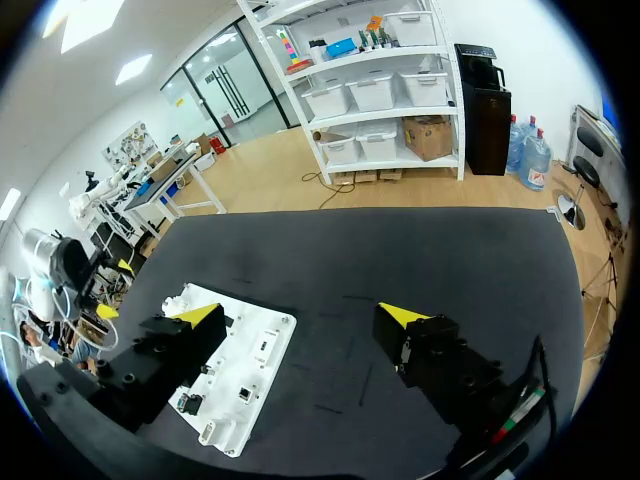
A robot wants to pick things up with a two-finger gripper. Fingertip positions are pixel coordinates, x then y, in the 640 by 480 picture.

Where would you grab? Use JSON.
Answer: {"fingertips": [[252, 367], [292, 329]]}

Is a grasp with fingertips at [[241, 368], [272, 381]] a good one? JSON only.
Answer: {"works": false, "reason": "misses"}

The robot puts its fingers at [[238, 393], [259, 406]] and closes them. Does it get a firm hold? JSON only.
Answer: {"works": true}

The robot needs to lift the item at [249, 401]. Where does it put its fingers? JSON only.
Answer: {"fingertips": [[243, 405], [257, 384]]}

